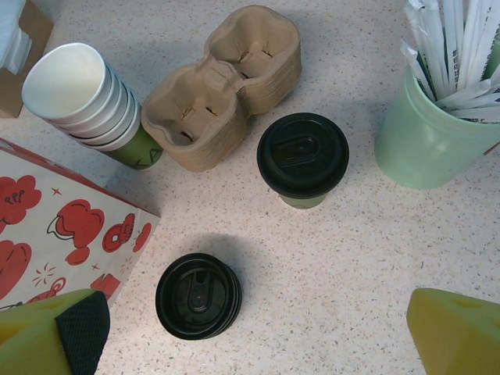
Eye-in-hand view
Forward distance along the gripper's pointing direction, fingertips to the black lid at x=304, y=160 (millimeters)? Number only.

200

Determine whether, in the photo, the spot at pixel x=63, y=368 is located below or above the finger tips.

below

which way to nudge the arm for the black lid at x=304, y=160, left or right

right

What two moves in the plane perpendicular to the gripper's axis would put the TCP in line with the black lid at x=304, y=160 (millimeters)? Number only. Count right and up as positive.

47, -29

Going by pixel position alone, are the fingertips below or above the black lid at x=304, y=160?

below

